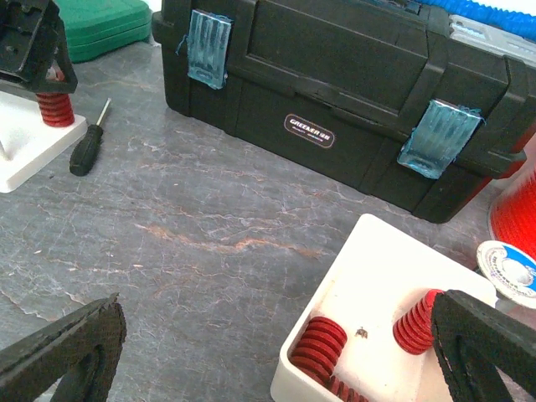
the white tray located at column 382, row 271 forward distance from tips along the approach axis (millimetres) = 151
the black toolbox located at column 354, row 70 forward distance from tips along the approach axis (millimetres) = 259
the black screwdriver forward distance from tips along the approach axis (millimetres) = 233
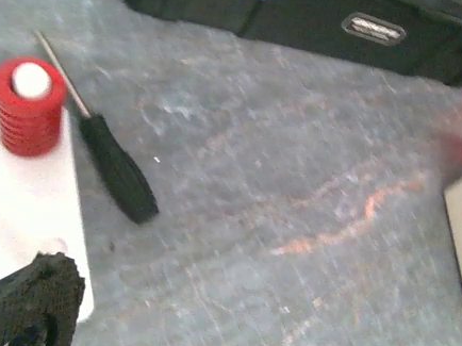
the black screwdriver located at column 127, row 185 forward distance from tips along the approach axis (millimetres) = 145
the shorter red spring located at column 30, row 122 forward distance from tips along the approach axis (millimetres) = 114
